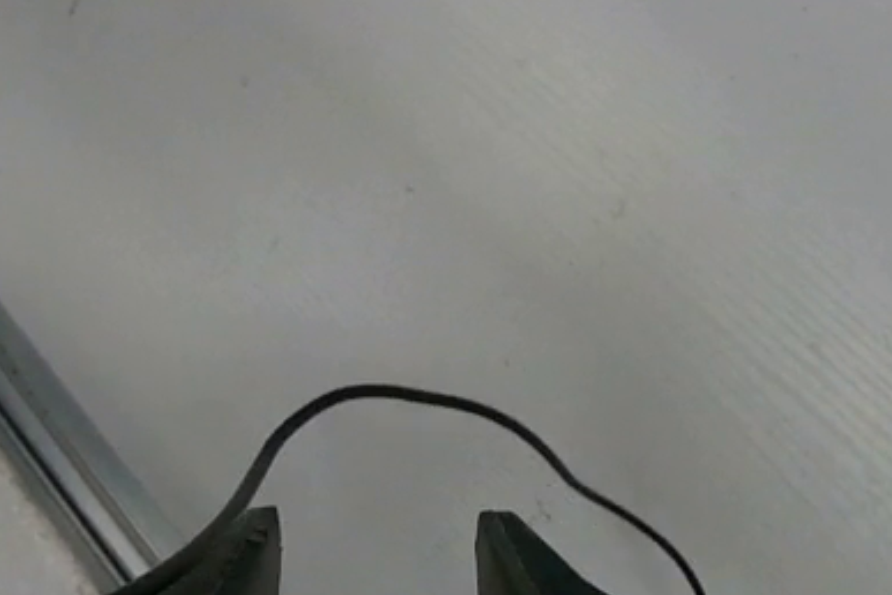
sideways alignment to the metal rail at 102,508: Left 115 millimeters
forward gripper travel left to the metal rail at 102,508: 130 millimeters
